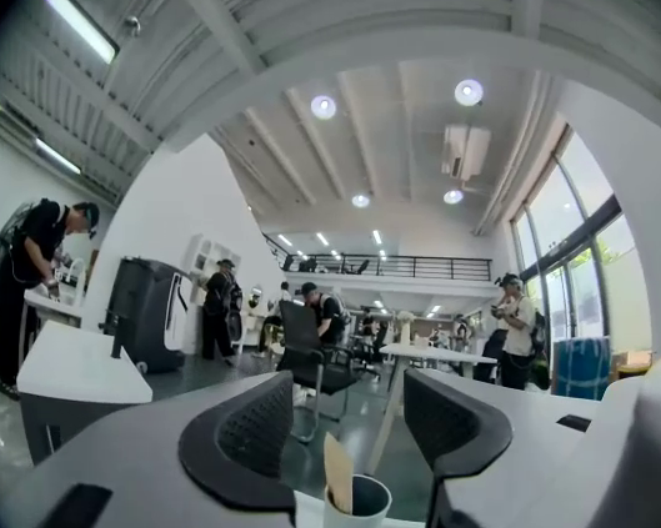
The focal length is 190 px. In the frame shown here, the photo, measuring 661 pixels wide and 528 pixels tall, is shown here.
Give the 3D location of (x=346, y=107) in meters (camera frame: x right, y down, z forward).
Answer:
(0.313, -3.732, 3.842)

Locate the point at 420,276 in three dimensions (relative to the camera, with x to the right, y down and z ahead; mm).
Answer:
(2834, 366, 5549)

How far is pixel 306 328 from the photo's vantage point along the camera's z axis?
61.10 inches

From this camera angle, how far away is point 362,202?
5.655 m

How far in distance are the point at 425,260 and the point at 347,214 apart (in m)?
3.238

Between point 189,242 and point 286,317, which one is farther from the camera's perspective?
point 189,242

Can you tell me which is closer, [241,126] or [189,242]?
[189,242]

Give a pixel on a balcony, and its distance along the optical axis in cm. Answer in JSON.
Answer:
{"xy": [369, 266], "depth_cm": 672.6}

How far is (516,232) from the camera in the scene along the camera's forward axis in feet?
12.892

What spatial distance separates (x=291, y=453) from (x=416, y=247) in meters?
6.126

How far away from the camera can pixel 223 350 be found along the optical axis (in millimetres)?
2403

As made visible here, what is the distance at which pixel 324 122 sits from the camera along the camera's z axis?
14.554 feet

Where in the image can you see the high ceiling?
(355, 74)

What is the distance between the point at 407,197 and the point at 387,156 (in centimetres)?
184.7

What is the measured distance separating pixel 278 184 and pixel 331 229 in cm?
254.4

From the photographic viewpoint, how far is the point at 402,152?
186.61 inches

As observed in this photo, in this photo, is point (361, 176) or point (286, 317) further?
point (361, 176)

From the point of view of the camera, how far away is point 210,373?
1726 millimetres

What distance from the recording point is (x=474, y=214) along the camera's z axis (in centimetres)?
545.5
